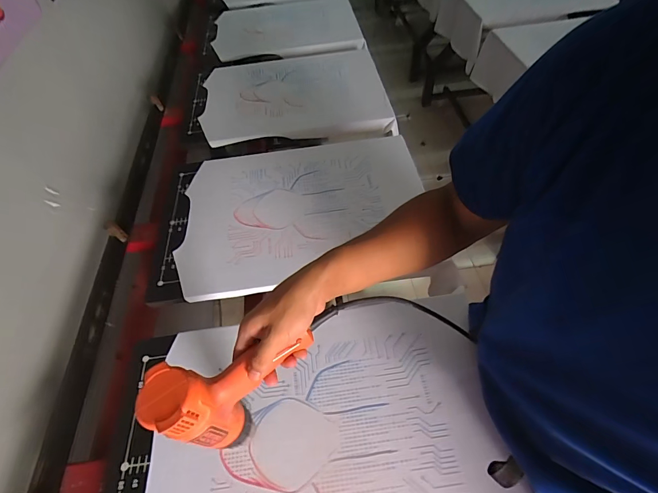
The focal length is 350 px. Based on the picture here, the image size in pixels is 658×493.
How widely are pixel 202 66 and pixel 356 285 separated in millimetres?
1272

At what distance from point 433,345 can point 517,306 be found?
0.276 meters

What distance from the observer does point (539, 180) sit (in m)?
0.284

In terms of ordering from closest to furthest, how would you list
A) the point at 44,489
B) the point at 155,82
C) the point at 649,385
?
the point at 649,385
the point at 44,489
the point at 155,82

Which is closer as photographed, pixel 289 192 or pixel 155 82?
pixel 289 192

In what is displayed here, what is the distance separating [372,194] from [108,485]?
708mm

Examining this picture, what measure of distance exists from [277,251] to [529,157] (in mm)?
527

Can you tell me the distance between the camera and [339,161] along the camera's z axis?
0.895 metres

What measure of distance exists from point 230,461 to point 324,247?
0.409 meters

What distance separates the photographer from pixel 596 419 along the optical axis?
0.940ft

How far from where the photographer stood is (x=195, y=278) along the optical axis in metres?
0.705

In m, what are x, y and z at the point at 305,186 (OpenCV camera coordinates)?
(-0.057, -0.143, 0.849)

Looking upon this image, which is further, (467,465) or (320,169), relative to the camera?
(320,169)

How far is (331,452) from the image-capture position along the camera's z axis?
20.19 inches

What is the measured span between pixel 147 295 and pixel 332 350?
383 mm

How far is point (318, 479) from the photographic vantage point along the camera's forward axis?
0.494 metres

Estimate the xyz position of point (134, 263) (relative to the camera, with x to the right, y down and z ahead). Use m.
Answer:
(-0.444, 0.039, 0.809)

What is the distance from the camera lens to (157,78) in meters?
1.261

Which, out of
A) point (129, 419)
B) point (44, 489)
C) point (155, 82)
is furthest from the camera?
point (155, 82)

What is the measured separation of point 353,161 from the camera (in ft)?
2.935

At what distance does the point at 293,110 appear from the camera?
109.4 cm

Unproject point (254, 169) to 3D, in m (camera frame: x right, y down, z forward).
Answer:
(-0.193, -0.198, 0.912)

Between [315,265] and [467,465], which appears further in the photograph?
[467,465]
